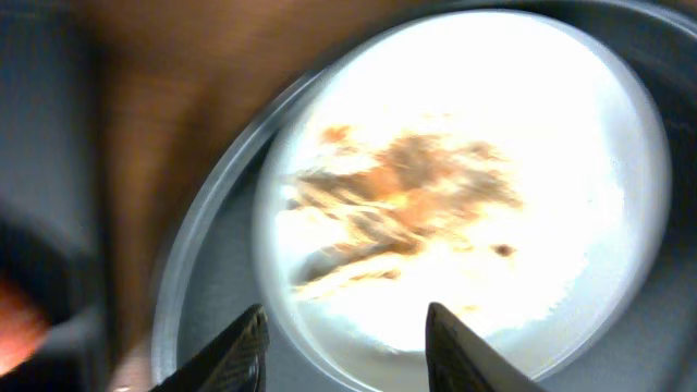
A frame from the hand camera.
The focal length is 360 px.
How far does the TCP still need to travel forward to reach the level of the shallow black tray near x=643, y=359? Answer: I'd say 8 centimetres.
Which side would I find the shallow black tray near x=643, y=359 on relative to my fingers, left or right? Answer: Right.
